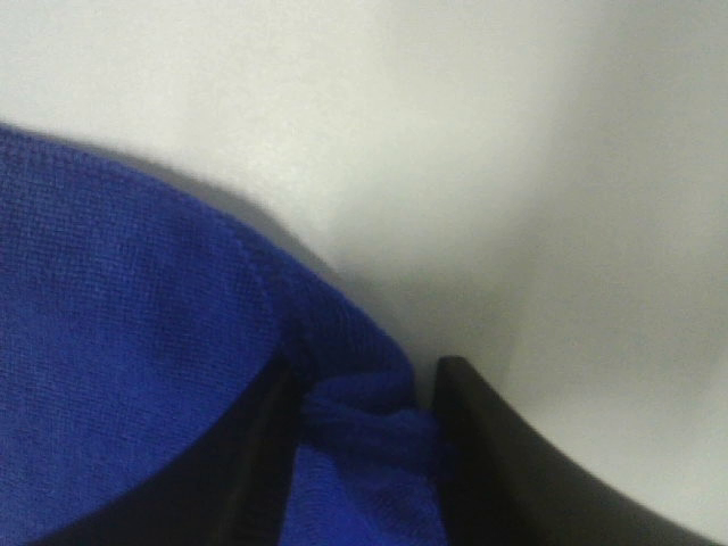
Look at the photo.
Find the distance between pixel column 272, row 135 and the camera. 0.11 m.
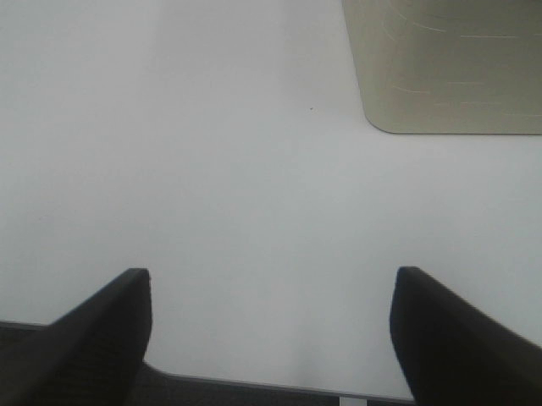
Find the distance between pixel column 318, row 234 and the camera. 0.36 m.
